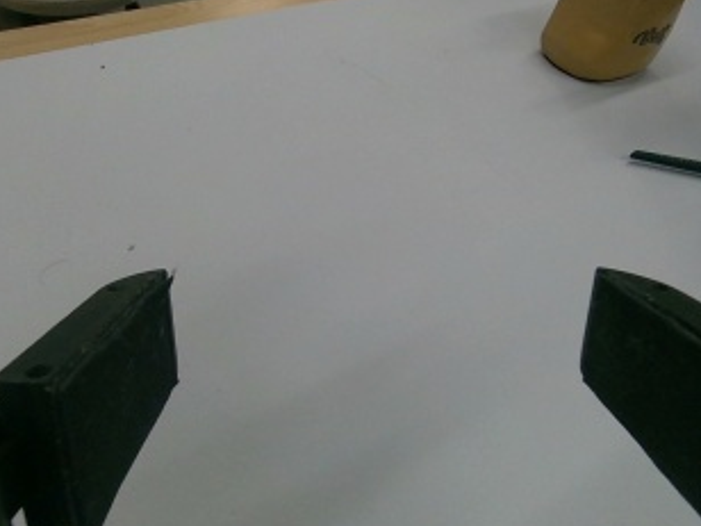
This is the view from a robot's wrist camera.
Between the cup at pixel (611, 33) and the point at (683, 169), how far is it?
Approx. 4.2 in.
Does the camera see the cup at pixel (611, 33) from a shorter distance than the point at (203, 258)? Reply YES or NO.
NO.
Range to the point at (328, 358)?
Approx. 7.6 in.
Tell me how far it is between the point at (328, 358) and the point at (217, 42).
Approx. 10.7 in.
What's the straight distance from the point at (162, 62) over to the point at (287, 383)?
Approx. 10.1 in.
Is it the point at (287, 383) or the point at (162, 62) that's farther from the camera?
The point at (162, 62).
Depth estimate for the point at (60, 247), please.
Approx. 8.6 in.
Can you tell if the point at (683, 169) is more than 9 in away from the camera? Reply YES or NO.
YES.
